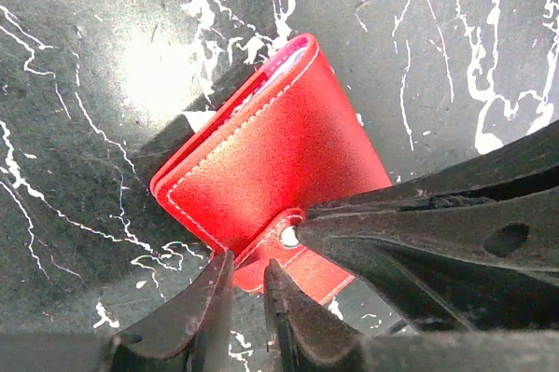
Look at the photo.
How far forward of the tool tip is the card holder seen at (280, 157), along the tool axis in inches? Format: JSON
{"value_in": 0.9}

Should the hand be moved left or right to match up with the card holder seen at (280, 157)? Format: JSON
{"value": "right"}

